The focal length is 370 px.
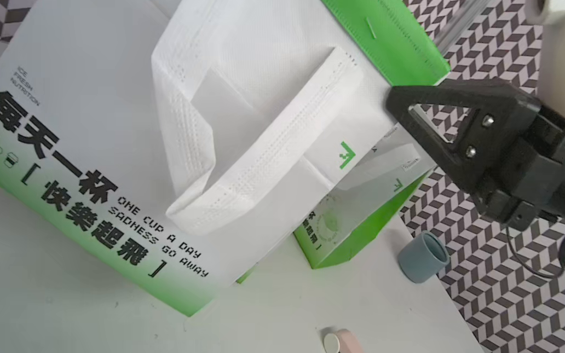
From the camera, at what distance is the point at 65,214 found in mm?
269

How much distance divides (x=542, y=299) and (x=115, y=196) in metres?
0.764

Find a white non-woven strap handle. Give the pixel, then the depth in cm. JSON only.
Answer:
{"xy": [264, 147], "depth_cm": 21.7}

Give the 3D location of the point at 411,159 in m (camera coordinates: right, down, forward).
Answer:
(0.175, -0.021, 0.472)

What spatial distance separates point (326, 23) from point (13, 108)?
0.196 metres

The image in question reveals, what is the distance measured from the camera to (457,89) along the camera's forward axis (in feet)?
0.707

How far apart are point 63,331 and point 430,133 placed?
0.335 m

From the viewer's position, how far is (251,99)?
8.97 inches

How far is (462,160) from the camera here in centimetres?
22.5

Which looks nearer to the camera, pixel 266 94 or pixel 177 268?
pixel 266 94

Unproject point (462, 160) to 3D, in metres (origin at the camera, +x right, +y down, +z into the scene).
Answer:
(0.117, -0.010, 0.225)

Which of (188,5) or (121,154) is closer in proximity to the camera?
(188,5)

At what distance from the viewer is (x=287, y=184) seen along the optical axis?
0.250 metres

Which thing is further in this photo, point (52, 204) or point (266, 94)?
point (52, 204)

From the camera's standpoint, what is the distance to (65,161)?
0.251m

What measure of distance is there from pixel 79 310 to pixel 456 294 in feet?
2.400

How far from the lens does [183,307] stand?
0.311 meters

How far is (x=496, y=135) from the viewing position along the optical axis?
20.7 cm
